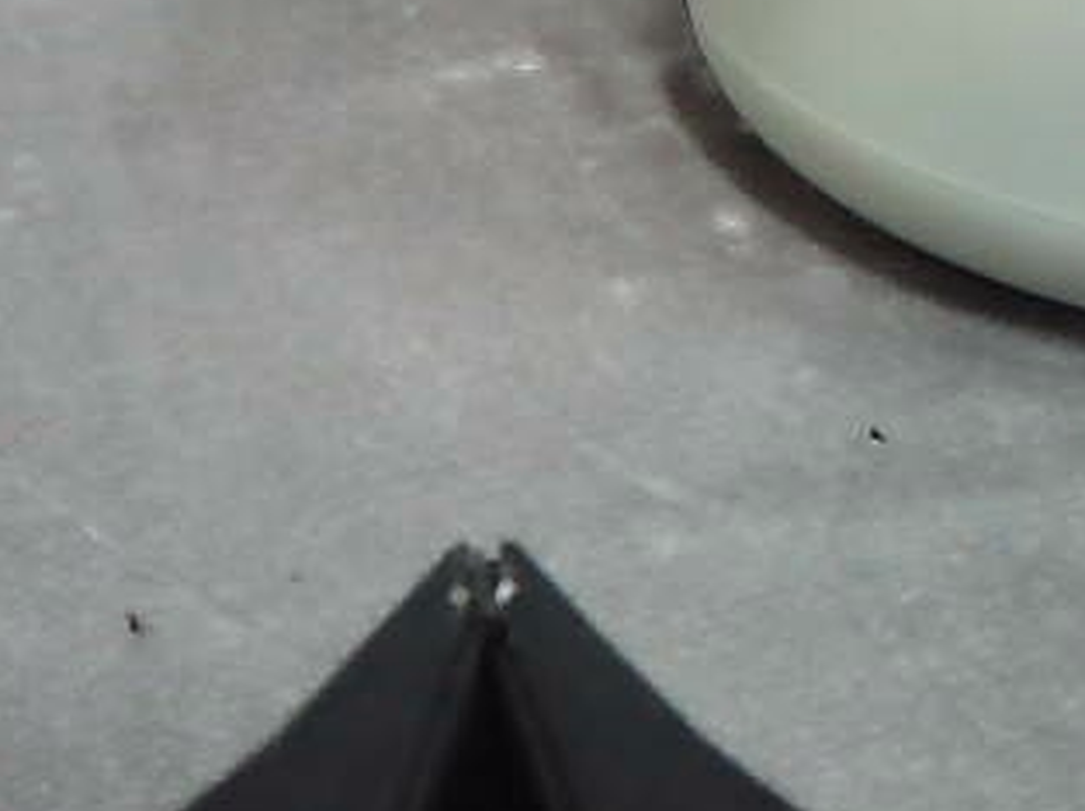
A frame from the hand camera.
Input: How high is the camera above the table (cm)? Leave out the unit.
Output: 20.4
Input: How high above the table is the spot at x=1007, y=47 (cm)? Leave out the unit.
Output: 6.7
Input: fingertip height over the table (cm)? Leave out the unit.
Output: 10.5
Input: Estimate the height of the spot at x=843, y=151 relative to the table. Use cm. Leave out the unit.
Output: 3.0
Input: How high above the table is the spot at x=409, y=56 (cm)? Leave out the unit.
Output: 0.0
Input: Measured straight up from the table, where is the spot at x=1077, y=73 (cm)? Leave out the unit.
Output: 6.6
